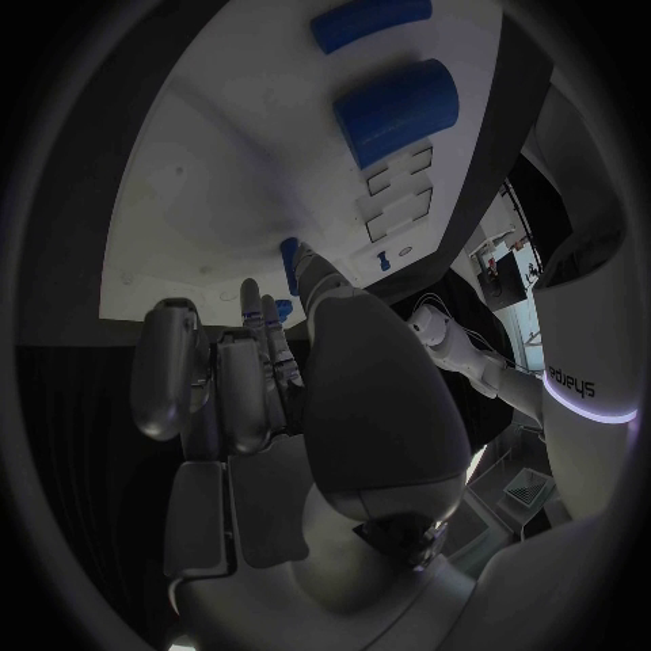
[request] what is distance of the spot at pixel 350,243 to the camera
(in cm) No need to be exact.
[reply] 21 centimetres
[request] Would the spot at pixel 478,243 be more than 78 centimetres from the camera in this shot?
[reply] yes
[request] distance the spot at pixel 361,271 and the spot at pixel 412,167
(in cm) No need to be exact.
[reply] 18 centimetres
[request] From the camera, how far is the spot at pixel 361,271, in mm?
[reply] 290 millimetres
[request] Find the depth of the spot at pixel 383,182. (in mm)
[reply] 119 millimetres
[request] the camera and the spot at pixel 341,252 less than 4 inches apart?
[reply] no
